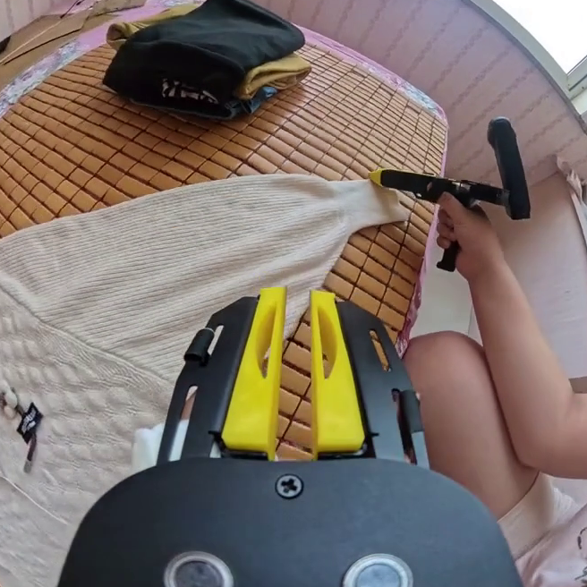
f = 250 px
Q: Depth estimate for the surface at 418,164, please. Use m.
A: about 0.427 metres
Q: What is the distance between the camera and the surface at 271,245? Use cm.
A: about 29.0 centimetres
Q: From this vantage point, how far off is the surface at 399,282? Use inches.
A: about 13.2 inches
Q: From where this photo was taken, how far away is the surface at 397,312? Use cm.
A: about 32.6 centimetres
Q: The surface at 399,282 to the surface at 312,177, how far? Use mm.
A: about 190 millimetres
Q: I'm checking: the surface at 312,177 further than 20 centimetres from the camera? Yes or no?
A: yes
